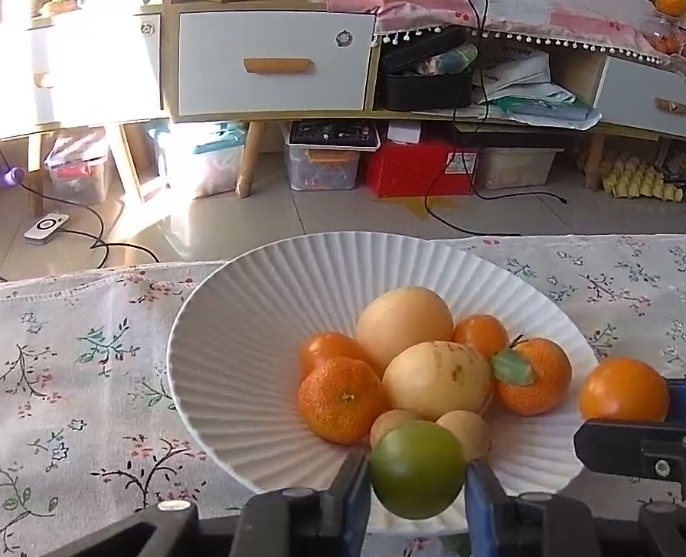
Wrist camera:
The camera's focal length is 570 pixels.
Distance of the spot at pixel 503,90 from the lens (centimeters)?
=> ~115.9 centimeters.
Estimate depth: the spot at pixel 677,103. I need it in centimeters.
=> ~123.0 centimeters.
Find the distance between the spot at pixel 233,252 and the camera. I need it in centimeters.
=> ~102.1 centimeters.
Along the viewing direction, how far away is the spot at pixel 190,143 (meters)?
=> ~1.115 meters.
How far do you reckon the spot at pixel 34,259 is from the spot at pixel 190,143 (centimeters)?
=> ~38.6 centimeters.
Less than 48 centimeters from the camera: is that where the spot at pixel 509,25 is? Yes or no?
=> No.
